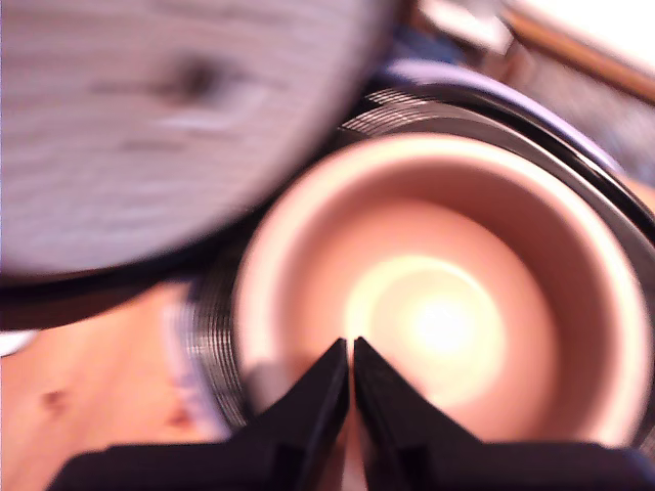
[INFO] farthest of pixel (558, 459) and pixel (316, 411): pixel (316, 411)
[INFO] d(pixel (598, 467), pixel (194, 457)): 4.7 cm
[INFO] lens-to-pixel (289, 416) distance: 8.8 cm
[INFO] closer to viewer pixel (230, 469) vs pixel (303, 393): pixel (230, 469)
[INFO] measured depth of pixel (194, 457): 5.7 cm
